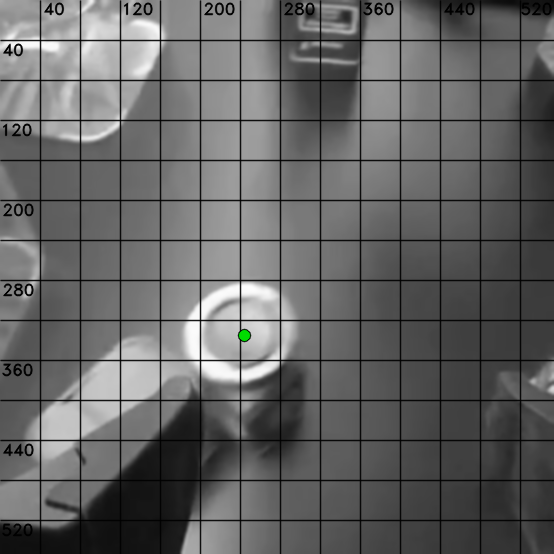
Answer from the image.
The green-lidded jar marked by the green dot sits 111 millimeters from the gripper's fingertips.
